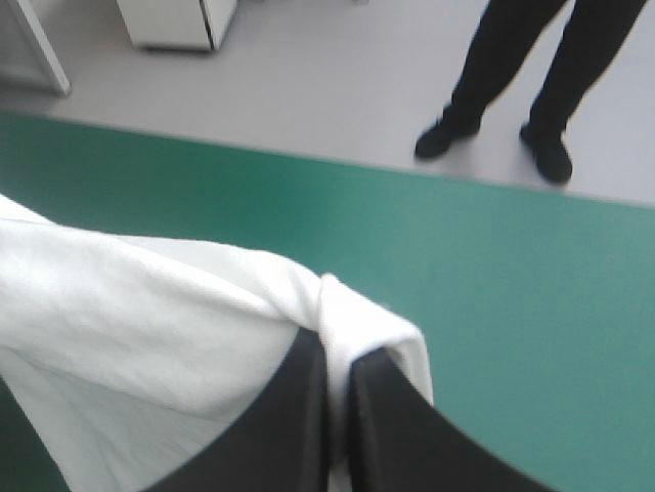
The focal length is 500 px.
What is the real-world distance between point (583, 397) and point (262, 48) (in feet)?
6.325

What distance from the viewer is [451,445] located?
69 millimetres

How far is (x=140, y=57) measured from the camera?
2124mm

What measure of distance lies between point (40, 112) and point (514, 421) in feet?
6.535

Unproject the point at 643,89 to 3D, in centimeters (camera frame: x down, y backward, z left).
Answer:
(-48.3, -185.7, -115.4)

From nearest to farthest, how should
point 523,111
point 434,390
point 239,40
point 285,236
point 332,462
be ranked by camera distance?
point 332,462
point 434,390
point 285,236
point 523,111
point 239,40

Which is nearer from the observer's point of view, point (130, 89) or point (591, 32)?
point (591, 32)

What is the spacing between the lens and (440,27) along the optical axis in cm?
223.5

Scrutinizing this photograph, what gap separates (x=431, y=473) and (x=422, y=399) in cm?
2.2

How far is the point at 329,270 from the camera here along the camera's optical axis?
0.658m

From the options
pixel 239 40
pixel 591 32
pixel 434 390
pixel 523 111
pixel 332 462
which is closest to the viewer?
pixel 332 462

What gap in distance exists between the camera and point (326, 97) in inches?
76.15

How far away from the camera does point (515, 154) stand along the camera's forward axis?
169.2 cm

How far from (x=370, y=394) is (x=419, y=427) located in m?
0.012

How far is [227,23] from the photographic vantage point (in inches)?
87.98

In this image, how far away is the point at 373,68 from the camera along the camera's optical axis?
6.721ft

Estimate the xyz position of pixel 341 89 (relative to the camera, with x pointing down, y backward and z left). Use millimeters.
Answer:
(-515, -1964, -59)

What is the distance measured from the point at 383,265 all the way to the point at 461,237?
4.62 inches

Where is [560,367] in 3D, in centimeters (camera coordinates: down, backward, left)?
(16.2, -57.1, -26.2)

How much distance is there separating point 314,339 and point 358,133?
5.683 ft

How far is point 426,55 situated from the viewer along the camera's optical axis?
209.3 centimetres

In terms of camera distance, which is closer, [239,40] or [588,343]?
[588,343]
